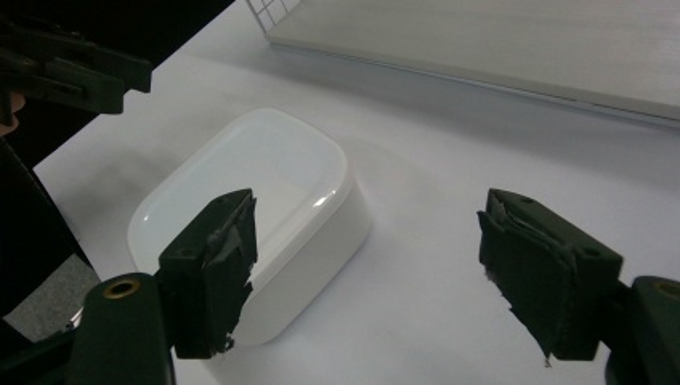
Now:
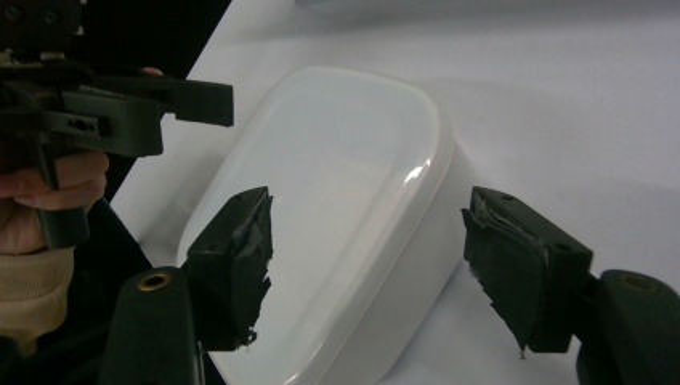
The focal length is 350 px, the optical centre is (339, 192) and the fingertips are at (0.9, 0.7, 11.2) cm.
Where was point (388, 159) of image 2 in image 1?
[309, 186]
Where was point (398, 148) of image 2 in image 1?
[317, 180]
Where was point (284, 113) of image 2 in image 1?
[244, 137]
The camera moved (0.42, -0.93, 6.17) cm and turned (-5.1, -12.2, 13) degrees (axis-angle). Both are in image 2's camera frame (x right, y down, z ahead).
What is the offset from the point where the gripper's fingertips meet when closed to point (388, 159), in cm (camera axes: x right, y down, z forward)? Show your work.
In image 1: (309, 186)
Lens distortion: small
Corrected for the turn = (309, 186) rotated by (5.1, 12.2, -13) degrees = (379, 153)
Parallax in x = 379 - 388 = -9 px, too small to triangulate
Depth by eye ≈ 11.6 cm
Right of the camera = (x - centre x) · depth / focal length = (388 - 339) · 11.6 / 350 = 1.6 cm
Down from the camera = (y - centre y) · depth / focal length = (159 - 192) · 11.6 / 350 = -1.1 cm
From the fingertips = (right, down, depth) - fingertips = (1.6, -1.1, 11.6) - (0.9, 0.7, 11.2) = (0.7, -1.8, 0.4) cm
Is that point where the fingertips would close? maybe
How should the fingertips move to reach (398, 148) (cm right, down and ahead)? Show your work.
In image 1: (317, 180)
Lens distortion: small, but the shift is too small to rely on once the turn is undone
Depth by eye ≈ 11.5 cm
Right of the camera = (x - centre x) · depth / focal length = (398 - 339) · 11.5 / 350 = 1.9 cm
Down from the camera = (y - centre y) · depth / focal length = (148 - 192) · 11.5 / 350 = -1.4 cm
From the fingertips = (right, down, depth) - fingertips = (1.9, -1.4, 11.5) - (0.9, 0.7, 11.2) = (1.0, -2.1, 0.3) cm
Is that point where the fingertips would close? no
